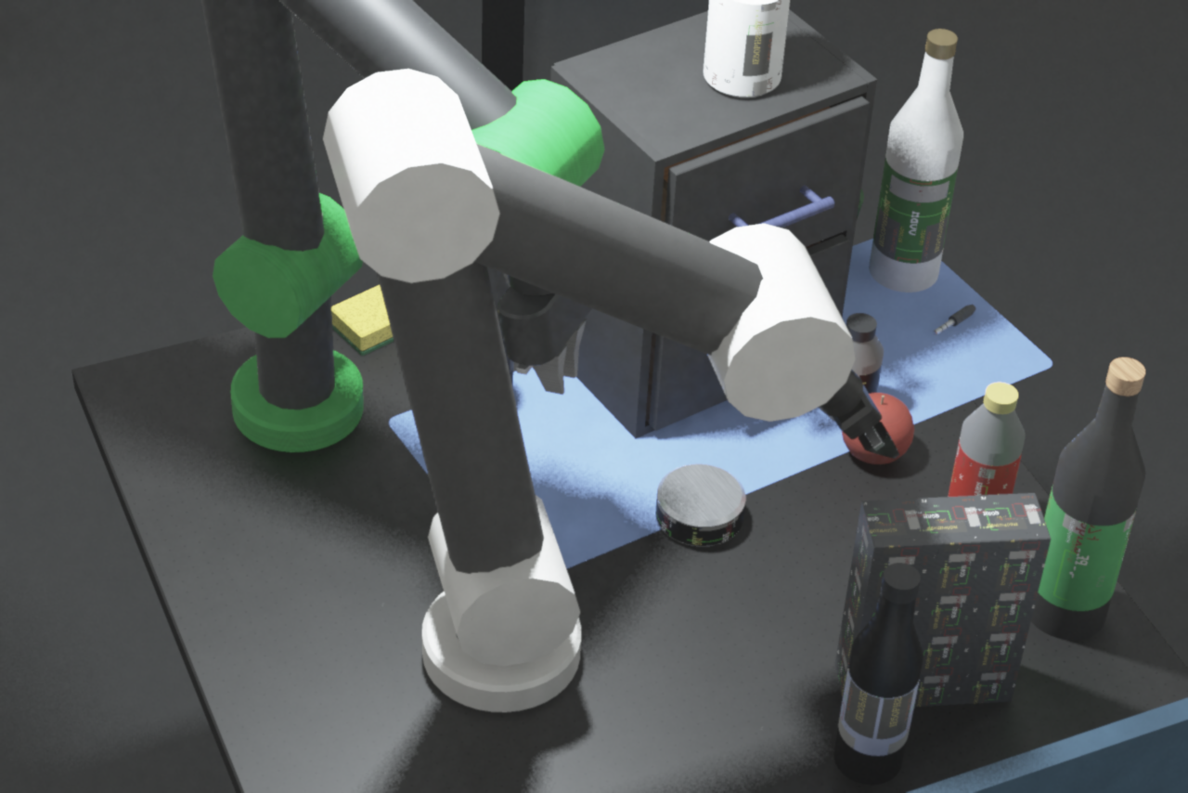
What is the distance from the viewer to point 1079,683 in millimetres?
2126

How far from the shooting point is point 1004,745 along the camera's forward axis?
81.49 inches

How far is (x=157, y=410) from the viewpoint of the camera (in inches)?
92.26

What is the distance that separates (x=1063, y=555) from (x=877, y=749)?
0.260 metres

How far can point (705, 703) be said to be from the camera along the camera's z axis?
6.862 ft

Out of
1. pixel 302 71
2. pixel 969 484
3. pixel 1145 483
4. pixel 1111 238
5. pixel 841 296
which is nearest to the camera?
pixel 969 484

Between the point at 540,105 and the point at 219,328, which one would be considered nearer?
the point at 540,105

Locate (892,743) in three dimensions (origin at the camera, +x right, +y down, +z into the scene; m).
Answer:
(0.254, 0.295, 1.997)

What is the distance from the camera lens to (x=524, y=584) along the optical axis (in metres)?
1.982

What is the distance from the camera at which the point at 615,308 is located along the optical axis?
5.922ft

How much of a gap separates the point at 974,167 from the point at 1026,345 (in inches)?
68.95

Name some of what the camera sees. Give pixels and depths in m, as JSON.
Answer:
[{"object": "bottle", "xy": [989, 446], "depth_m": 2.182}]

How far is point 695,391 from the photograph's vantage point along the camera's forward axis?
2330 mm

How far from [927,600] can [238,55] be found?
2.488 feet

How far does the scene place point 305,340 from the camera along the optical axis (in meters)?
2.246

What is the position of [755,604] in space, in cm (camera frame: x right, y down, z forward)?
(15.0, 19.4, 218.2)

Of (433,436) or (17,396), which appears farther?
(17,396)

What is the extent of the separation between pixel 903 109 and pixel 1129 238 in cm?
173.2
